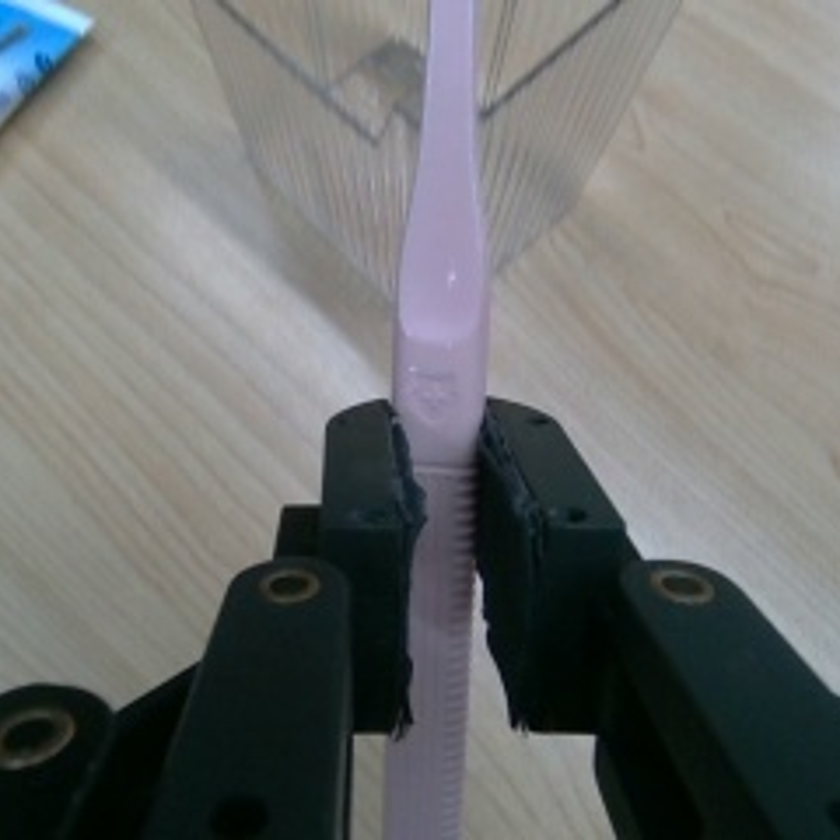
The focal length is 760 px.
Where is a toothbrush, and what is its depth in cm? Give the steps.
Pixel: (442, 264)
Endpoints: (397, 418), (481, 422)
Span in pixels = √((481 - 397)² + (422 - 418)²) = 84 px
Real span ≈ 1.1 cm
Distance from the camera = focal length × real span / span in pixels = 760 × 1.1 / 84 = 10.0 cm
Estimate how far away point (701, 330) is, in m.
0.254
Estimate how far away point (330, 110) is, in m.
0.181
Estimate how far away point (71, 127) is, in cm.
28.6
